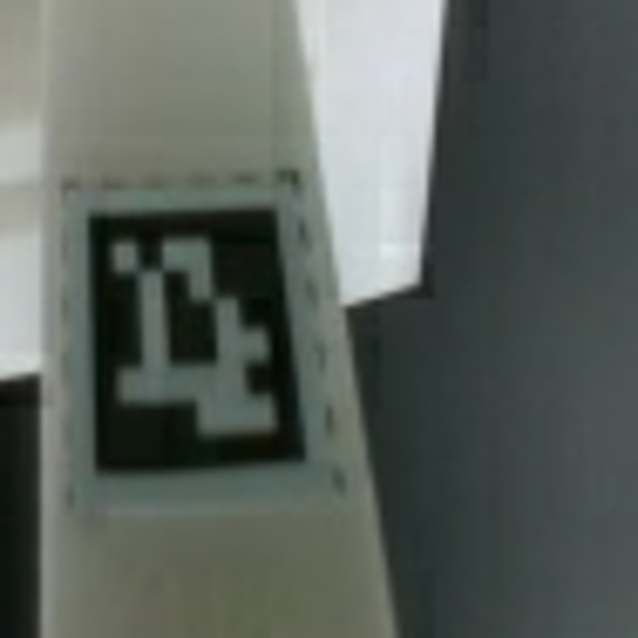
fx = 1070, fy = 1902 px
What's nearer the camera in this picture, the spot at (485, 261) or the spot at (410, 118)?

The spot at (410, 118), by the look of it.

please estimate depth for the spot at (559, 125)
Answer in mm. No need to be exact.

Around 234 millimetres.

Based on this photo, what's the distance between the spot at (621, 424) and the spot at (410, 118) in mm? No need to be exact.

Roughly 116 millimetres.

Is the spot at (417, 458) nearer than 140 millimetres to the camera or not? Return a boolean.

false

